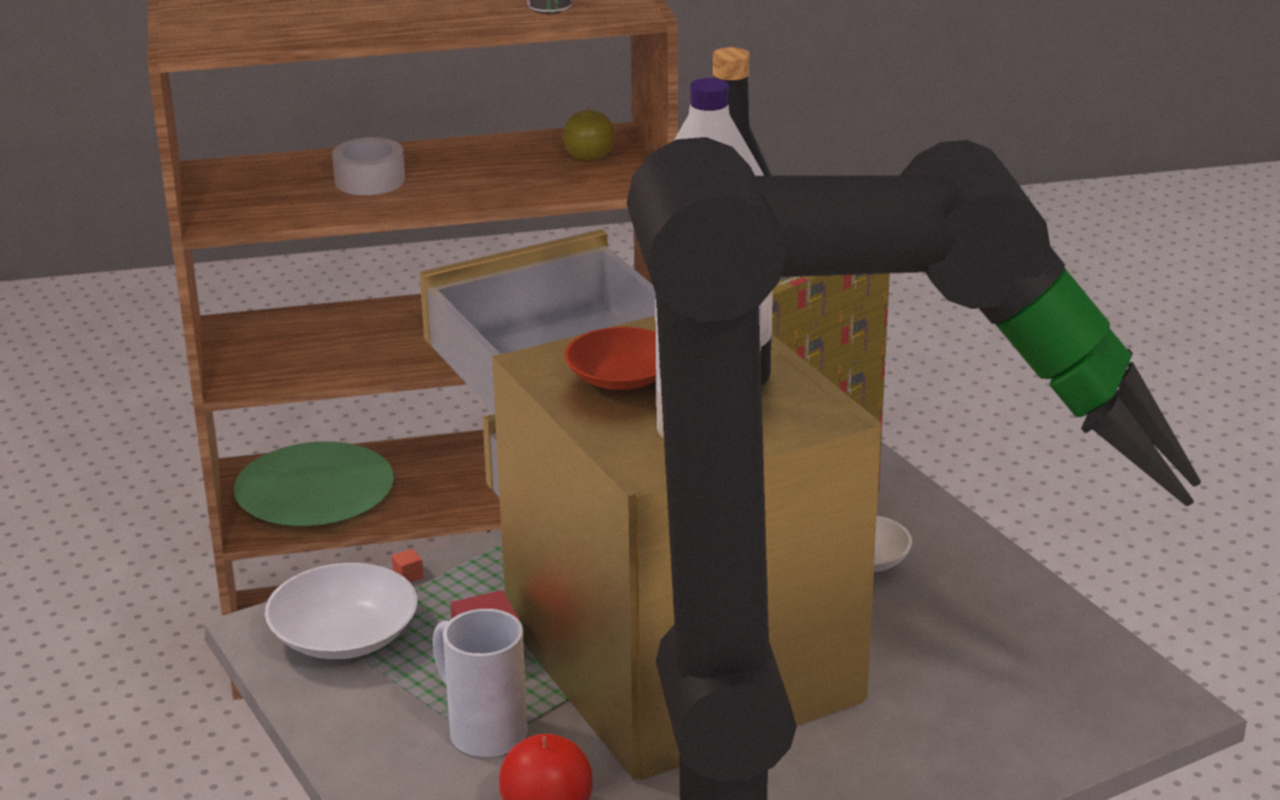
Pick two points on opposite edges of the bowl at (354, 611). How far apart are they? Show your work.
Real size ≈ 14.3 cm
Edges: (265, 611), (414, 611)
Size in pixels = 414 - 265 = 149 px
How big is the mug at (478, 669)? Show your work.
Real size ≈ 13.0 cm
Edges: (476, 610), (483, 756)
Size in pixels = sqrt((483 - 476)^2 + (756 - 610)^2) = 146 px
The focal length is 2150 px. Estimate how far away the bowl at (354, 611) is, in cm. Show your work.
Depth = focal length * real size / size in pixels = 2150 * 14.3 / 149 = 206.3 cm
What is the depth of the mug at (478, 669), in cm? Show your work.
Depth = focal length * real size / size in pixels = 2150 * 13.0 / 146 = 191.4 cm
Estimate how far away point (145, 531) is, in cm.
391.2
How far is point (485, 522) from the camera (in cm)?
340.5
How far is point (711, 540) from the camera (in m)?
1.580
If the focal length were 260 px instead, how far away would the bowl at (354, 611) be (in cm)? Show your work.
Depth = focal length * real size / size in pixels = 260 * 14.3 / 149 = 25.0 cm
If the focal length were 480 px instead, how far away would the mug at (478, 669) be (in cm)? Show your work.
Depth = focal length * real size / size in pixels = 480 * 13.0 / 146 = 42.7 cm
